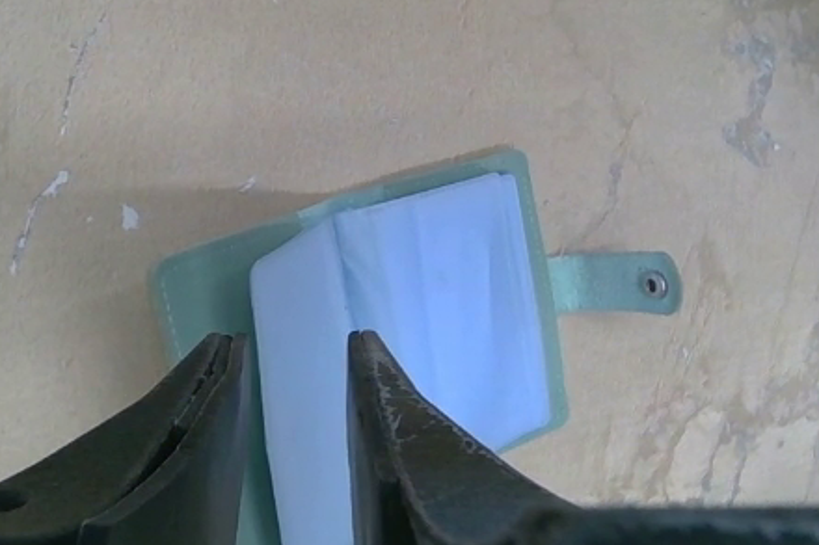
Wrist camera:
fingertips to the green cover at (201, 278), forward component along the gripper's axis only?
6.1 cm
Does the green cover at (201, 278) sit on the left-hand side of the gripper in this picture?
yes
